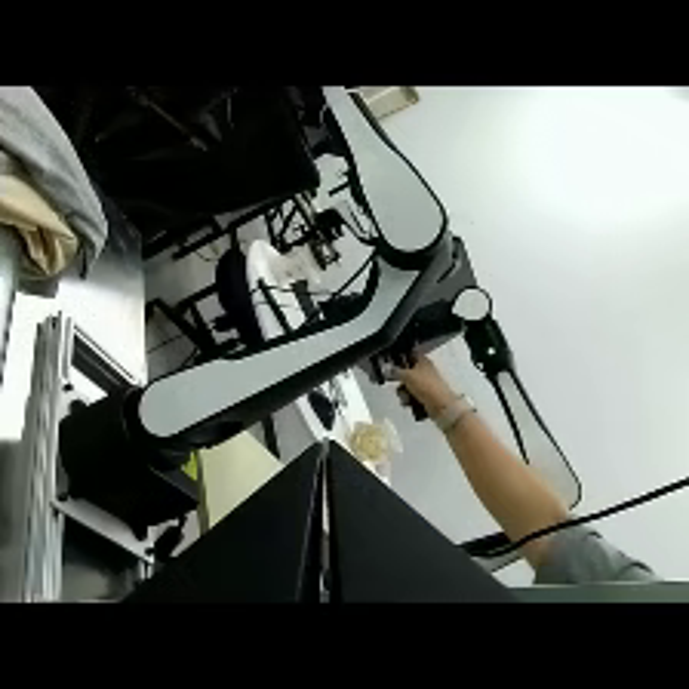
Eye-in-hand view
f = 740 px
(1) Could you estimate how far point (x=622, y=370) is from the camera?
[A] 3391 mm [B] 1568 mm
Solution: [A]
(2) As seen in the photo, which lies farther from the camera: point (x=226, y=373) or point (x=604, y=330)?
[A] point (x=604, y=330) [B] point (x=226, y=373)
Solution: [A]
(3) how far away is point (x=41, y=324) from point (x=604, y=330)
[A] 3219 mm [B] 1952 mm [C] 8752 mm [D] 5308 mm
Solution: [A]
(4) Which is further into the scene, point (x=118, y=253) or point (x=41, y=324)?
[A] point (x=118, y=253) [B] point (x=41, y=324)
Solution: [A]
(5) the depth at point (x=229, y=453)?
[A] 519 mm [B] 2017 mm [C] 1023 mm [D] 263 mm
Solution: [C]
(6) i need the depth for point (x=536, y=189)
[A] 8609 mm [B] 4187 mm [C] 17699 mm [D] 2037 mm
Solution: [B]
